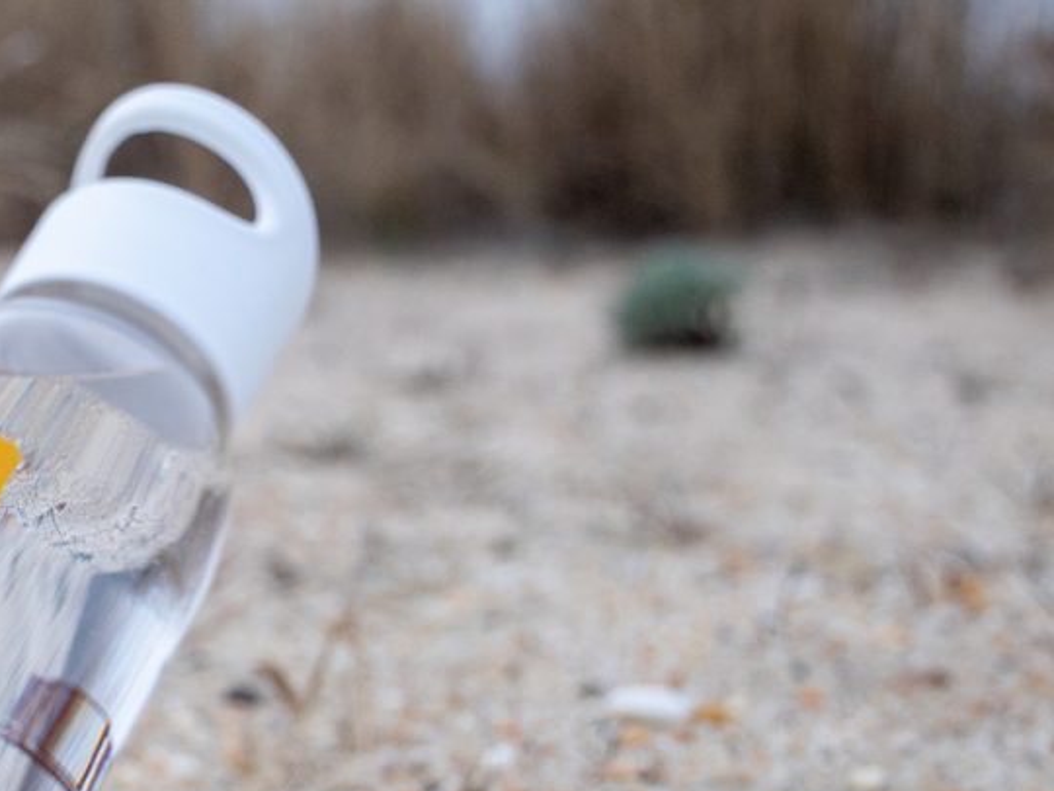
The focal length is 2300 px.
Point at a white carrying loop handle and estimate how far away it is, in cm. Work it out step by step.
Pixel: (215, 137)
Edges: (108, 108), (311, 198)
Apparent span = sqrt((311 - 108)^2 + (198 - 108)^2) = 222 px
Actual span: about 5.1 cm
Depth = focal length * actual span / apparent span = 2300 * 5.1 / 222 = 52.8 cm
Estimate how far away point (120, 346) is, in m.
0.507
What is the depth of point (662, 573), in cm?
81.2
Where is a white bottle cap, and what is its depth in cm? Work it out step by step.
Pixel: (188, 237)
Edges: (79, 155), (301, 315)
Apparent span = sqrt((301 - 79)^2 + (315 - 155)^2) = 274 px
Actual span: about 6.2 cm
Depth = focal length * actual span / apparent span = 2300 * 6.2 / 274 = 52.0 cm
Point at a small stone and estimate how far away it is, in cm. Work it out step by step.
Pixel: (650, 706)
Edges: (606, 700), (693, 709)
Apparent span = sqrt((693 - 606)^2 + (709 - 700)^2) = 87 px
Actual span: about 2.6 cm
Depth = focal length * actual span / apparent span = 2300 * 2.6 / 87 = 68.7 cm
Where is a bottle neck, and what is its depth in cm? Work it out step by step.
Pixel: (139, 323)
Edges: (32, 284), (231, 409)
Apparent span = sqrt((231 - 32)^2 + (409 - 284)^2) = 235 px
Actual span: about 5.3 cm
Depth = focal length * actual span / apparent span = 2300 * 5.3 / 235 = 51.9 cm
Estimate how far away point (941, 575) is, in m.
0.775
